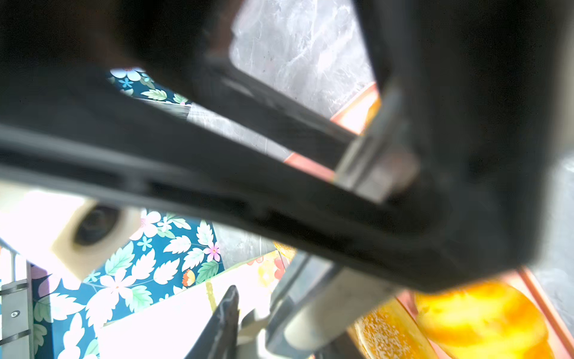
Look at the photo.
I need the actual distance from pixel column 178, row 269 to pixel column 148, row 231, not the on-screen one.
13.0 centimetres

Is the camera closer to pixel column 195, row 283 than to pixel column 487, row 342?
nope

Does the gap between the lens and pixel column 134, row 308 exceed 35 centimetres?
yep

Nearer to camera: pixel column 263, row 12, or pixel column 147, row 217?
pixel column 263, row 12

